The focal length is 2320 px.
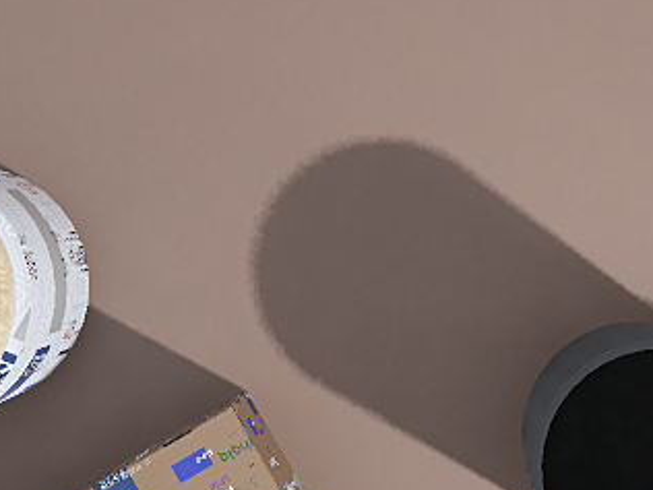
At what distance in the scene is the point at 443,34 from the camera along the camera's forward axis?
32.76 inches

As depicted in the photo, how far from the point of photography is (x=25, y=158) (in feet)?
2.760

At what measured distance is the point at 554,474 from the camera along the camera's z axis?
828 millimetres

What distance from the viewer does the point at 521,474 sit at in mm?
833

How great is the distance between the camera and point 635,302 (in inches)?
32.67

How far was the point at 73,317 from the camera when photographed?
80.9 centimetres

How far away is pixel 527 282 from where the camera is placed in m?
0.832

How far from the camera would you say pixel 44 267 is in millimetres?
749
